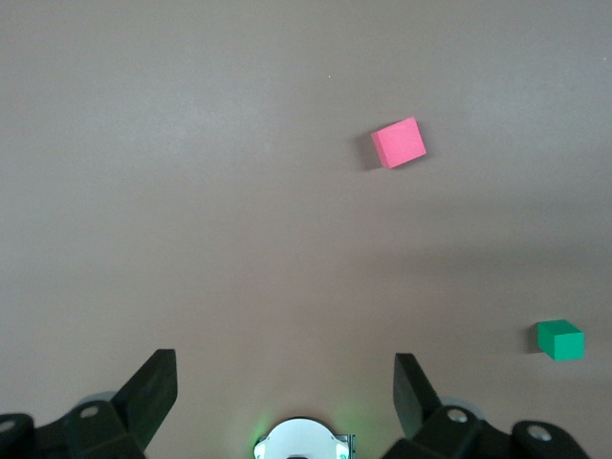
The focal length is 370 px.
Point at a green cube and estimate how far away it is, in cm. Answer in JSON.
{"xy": [559, 338], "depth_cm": 62.9}
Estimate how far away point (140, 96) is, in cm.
61.1
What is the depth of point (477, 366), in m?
0.699
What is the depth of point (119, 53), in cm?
59.8
